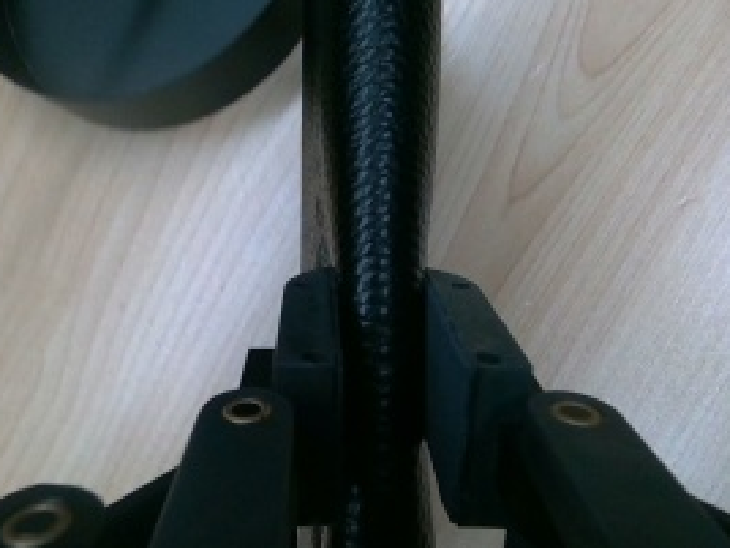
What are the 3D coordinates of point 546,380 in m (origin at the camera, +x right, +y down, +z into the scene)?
(0.056, 0.033, 0.190)

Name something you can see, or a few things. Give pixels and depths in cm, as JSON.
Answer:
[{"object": "wallet", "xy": [374, 121], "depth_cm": 9.6}]

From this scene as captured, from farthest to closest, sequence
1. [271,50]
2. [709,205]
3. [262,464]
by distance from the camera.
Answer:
[271,50], [709,205], [262,464]

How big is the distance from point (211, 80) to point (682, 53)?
0.493 feet

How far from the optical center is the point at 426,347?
95 millimetres

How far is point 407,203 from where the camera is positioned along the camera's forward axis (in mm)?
96

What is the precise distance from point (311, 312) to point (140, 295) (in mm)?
152

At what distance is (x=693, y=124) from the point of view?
18.8 cm

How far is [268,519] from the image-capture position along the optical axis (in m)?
0.053

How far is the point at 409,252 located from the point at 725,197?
134 millimetres

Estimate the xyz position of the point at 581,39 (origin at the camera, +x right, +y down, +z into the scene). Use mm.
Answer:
(69, -75, 197)

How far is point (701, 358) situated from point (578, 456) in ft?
0.463

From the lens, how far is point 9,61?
22.3 cm

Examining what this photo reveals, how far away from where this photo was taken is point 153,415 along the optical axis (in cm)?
21.5

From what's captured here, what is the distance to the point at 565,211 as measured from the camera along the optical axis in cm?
19.3

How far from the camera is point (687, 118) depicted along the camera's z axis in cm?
18.8

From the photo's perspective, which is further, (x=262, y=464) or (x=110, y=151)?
(x=110, y=151)

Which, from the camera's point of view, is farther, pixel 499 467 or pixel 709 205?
pixel 709 205
